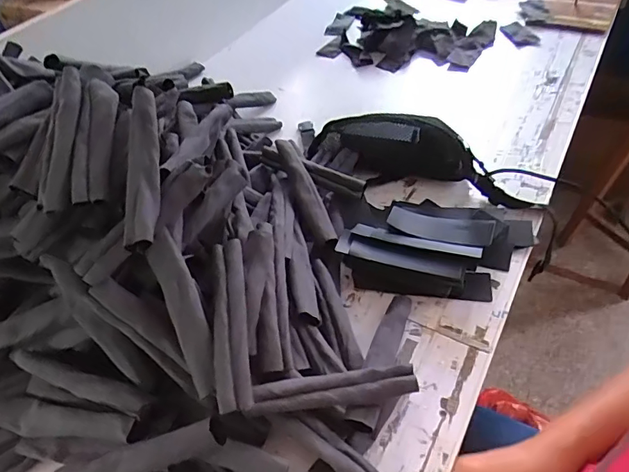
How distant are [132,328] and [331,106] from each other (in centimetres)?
100.3

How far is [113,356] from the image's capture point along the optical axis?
0.502 m

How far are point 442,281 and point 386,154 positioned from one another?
0.922ft

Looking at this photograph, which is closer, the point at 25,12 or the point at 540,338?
the point at 540,338

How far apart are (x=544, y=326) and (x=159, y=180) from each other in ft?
4.359

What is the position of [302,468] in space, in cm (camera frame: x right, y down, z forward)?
(-1.3, 25.4, 49.3)

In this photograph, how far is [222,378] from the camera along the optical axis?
1.514 ft

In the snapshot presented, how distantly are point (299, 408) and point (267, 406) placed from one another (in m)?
0.033

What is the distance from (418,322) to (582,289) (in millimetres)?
1198

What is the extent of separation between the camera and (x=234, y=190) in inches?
22.83

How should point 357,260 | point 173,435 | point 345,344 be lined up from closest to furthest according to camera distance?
point 173,435 → point 345,344 → point 357,260

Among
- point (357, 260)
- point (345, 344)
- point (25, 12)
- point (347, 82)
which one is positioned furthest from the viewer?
point (25, 12)

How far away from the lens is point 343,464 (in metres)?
0.456

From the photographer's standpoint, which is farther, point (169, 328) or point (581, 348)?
point (581, 348)

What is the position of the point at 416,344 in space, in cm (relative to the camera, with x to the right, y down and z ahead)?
(13.2, 14.0, 58.1)

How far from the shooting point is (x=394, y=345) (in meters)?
0.565

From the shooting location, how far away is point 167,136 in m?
0.594

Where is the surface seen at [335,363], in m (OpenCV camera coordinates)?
(0.025, 0.153, 0.539)

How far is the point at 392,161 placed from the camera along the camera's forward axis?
79.2 centimetres

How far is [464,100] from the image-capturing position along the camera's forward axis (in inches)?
44.38

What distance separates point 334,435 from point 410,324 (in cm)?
18.6

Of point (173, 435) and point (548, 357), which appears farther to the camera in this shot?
point (548, 357)

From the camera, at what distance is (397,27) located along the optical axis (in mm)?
1095
